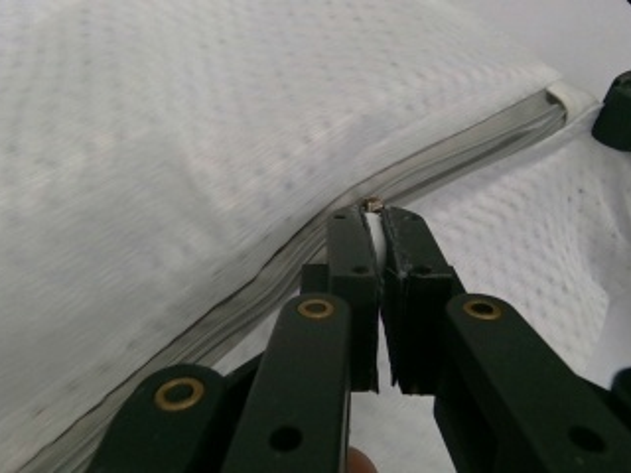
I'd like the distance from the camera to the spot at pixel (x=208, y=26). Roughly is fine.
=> About 163 mm.
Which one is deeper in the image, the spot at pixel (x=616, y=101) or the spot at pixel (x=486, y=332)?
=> The spot at pixel (x=616, y=101).
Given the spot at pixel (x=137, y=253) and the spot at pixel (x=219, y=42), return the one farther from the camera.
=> The spot at pixel (x=219, y=42).
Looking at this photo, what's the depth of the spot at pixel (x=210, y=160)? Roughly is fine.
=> About 137 mm.
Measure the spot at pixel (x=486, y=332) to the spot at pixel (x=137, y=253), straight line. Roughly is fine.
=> About 81 mm.
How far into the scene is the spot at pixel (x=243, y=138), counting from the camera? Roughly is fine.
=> About 141 mm.
